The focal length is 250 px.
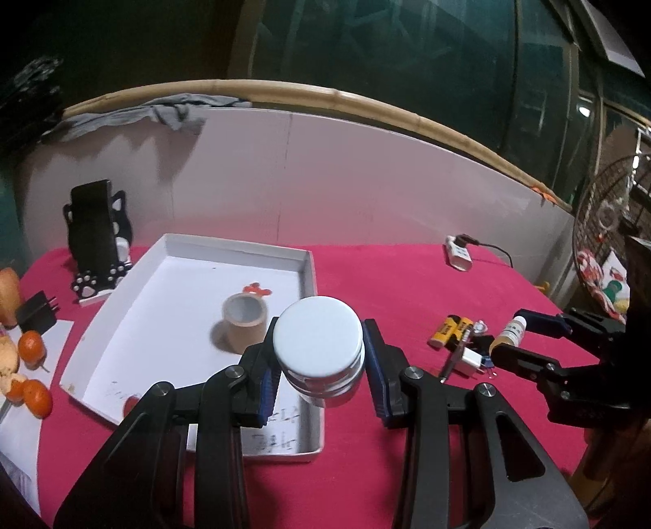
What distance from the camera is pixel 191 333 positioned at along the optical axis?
0.259 m

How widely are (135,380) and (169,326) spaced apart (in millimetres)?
85

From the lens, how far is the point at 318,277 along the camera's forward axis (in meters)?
0.407

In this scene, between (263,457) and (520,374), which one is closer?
(520,374)

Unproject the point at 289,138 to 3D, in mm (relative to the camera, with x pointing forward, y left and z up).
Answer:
(373, 53, 211)

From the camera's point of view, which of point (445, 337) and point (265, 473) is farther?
point (445, 337)

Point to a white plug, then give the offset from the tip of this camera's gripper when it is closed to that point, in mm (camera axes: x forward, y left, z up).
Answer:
(469, 359), offset (129, -186, -81)

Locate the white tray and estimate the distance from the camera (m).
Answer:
(311, 277), 0.347 m

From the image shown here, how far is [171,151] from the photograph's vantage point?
315 millimetres

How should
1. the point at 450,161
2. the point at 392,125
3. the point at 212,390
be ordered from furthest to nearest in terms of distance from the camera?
1. the point at 450,161
2. the point at 392,125
3. the point at 212,390

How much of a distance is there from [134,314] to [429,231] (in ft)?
2.046

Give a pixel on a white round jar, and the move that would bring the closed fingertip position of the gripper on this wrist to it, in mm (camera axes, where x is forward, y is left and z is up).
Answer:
(318, 346), offset (-52, 1, 9)

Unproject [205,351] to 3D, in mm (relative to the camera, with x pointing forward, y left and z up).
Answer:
(243, 127, -92)

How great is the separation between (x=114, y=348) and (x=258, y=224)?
1.036ft

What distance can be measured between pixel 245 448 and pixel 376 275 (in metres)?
0.348

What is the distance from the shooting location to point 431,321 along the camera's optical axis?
354 mm

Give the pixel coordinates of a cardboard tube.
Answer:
(243,321)

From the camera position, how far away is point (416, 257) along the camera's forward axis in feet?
1.725

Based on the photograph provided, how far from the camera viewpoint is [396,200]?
50.4 centimetres

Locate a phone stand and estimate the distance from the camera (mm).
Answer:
(123, 222), 302 mm

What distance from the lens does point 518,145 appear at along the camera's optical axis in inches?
26.87

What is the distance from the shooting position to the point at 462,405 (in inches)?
2.43
